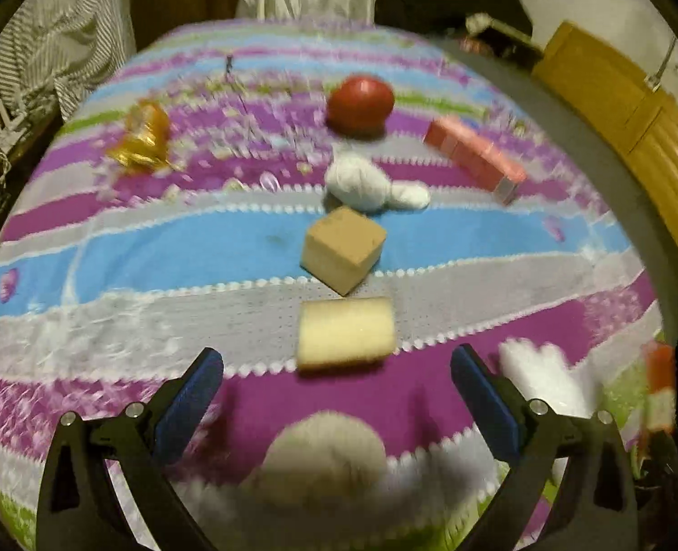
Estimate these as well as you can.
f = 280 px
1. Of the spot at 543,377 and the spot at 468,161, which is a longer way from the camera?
The spot at 468,161.
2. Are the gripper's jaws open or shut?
The gripper's jaws are open.
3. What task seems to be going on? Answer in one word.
Grasping
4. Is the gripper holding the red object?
No, the red object is resting on the striped cloth.
